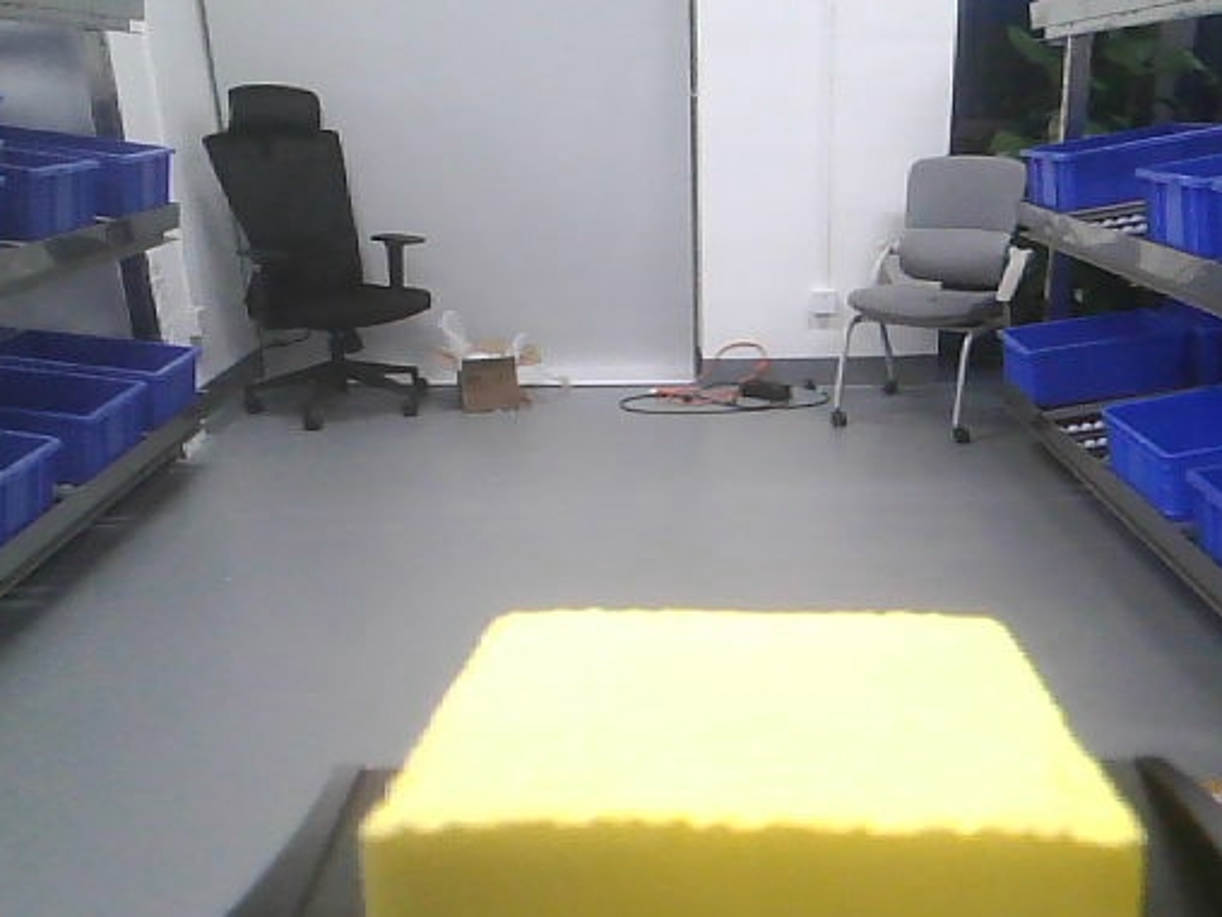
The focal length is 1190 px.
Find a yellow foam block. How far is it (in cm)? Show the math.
Location: (754, 850)
Edges: (364, 872), (1141, 872)
Size in pixels = 1141 - 364 = 777 px
Actual size ~ 4.8 cm
Distance = focal length * actual size / size in pixels = 1190 * 4.8 / 777 = 7.4 cm
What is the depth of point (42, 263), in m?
2.63
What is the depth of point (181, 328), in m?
3.82
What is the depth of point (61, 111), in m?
3.27
